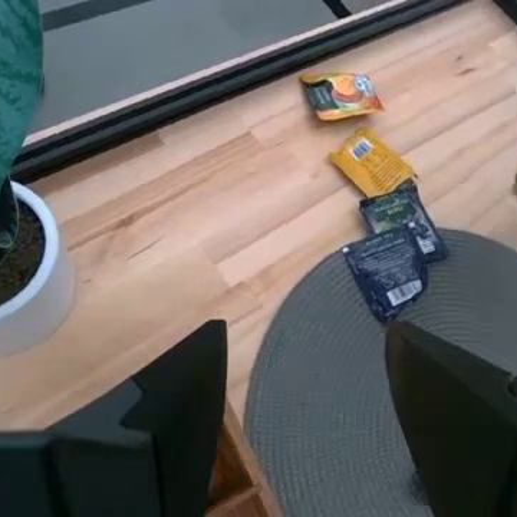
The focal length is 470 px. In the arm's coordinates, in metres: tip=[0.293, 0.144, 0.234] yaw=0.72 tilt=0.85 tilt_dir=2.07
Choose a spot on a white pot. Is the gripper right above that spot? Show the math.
White pot: pixel (6, 329)
Going straight down, the gripper lands at: (197, 445)
Error right in the picture ≈ -0.123 m
Error up in the picture ≈ 0.056 m
Picture right, in the arm's axes = (cos(yaw), sin(yaw)) = (cos(0.72), sin(0.72)) = (0.752, 0.659)
Picture up, in the arm's axes = (-sin(yaw), cos(yaw)) = (-0.659, 0.752)
Move = error right × picture right + error up × picture up = -0.123 × (0.752, 0.659) + 0.056 × (-0.659, 0.752) = (-0.129, -0.039) m
Goal = tip + move = (0.293, 0.144) + (-0.129, -0.039) = (0.164, 0.105) m
Distance to move = √((-0.129)² + (-0.039)²) = 0.135 m
Lined up (within 0.02 m)? 0.135 ≥ 0.02, so no
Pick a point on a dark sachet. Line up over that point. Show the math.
Dark sachet: pixel (385, 259)
Going straight down, the gripper lands at: (197, 445)
Error right in the picture ≈ 0.145 m
Error up in the picture ≈ 0.148 m
Picture right, in the arm's axes = (cos(yaw), sin(yaw)) = (cos(0.72), sin(0.72)) = (0.752, 0.659)
Picture up, in the arm's axes = (-sin(yaw), cos(yaw)) = (-0.659, 0.752)
Move = error right × picture right + error up × picture up = 0.145 × (0.752, 0.659) + 0.148 × (-0.659, 0.752) = (0.012, 0.207) m
Goal = tip + move = (0.293, 0.144) + (0.012, 0.207) = (0.305, 0.351) m
Distance to move = √(0.012² + 0.207²) = 0.207 m
Already lined up (within 0.02 m)? 0.207 ≥ 0.02, so no
